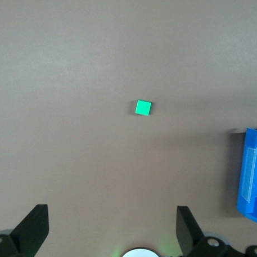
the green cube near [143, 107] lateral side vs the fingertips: right
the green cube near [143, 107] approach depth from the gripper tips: 0.422 meters
